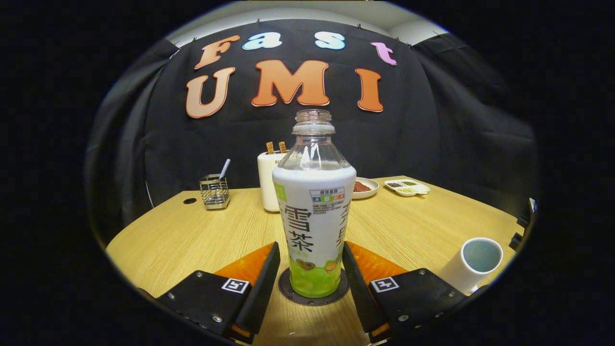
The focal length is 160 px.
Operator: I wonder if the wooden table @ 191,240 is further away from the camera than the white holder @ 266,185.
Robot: No
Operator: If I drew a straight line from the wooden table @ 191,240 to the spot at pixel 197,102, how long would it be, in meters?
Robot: About 0.697m
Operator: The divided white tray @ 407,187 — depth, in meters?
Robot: About 0.490m
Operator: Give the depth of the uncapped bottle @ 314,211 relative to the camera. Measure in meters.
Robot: About 0.094m
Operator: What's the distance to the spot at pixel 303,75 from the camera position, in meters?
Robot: About 0.562m
